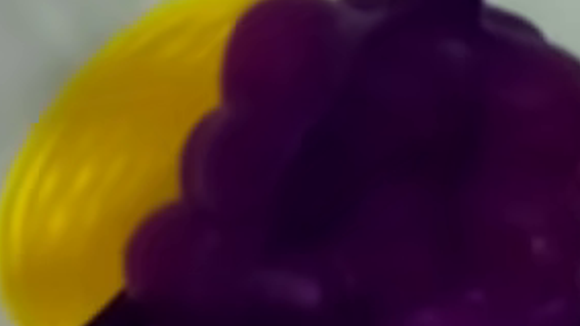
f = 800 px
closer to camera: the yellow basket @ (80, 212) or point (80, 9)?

The yellow basket @ (80, 212), I think.

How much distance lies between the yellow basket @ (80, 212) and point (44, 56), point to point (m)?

0.115 m

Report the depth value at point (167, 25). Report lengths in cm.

Somewhere near 28.2 cm.

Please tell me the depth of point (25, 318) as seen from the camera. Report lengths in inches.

12.6 in from the camera.

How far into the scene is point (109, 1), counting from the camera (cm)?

Around 41.0 cm.

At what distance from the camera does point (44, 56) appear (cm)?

Maybe 42.8 cm.

